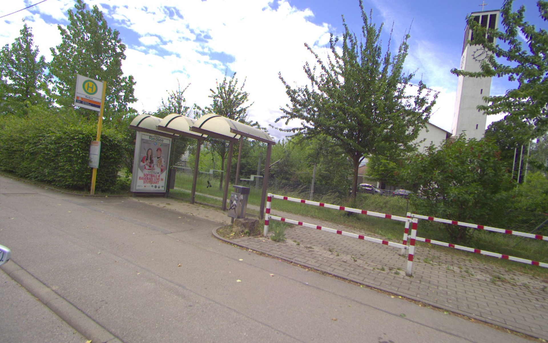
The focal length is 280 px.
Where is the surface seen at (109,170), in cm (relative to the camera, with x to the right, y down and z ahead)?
(-566, -30, 960)

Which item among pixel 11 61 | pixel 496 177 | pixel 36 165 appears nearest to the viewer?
pixel 496 177

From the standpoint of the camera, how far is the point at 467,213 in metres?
8.74

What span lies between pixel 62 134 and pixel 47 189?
185cm

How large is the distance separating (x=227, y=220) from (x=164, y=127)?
349cm

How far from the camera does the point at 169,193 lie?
10.9 meters

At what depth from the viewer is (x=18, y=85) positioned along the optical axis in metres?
17.3

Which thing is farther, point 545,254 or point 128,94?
point 128,94

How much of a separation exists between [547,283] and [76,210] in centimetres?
1006

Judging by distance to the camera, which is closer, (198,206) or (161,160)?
(198,206)

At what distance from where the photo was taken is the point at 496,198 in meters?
7.10

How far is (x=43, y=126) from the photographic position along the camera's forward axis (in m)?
10.3

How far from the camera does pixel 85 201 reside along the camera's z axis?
26.2 ft

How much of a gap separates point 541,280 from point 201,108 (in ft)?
52.4

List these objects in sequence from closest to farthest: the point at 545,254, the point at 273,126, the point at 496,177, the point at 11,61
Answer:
the point at 496,177 < the point at 545,254 < the point at 273,126 < the point at 11,61

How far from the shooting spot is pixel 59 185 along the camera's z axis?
9.74 metres

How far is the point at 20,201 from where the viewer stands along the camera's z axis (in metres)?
6.98

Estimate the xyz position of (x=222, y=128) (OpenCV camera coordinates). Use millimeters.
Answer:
(-1596, -1469, 8544)

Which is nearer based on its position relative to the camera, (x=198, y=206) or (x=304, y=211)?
(x=198, y=206)

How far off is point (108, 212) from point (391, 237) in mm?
7502

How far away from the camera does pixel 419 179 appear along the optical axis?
8748 millimetres

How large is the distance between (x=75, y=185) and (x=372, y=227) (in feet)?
33.6

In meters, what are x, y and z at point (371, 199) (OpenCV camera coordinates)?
(12.13, 2.41, 35.63)
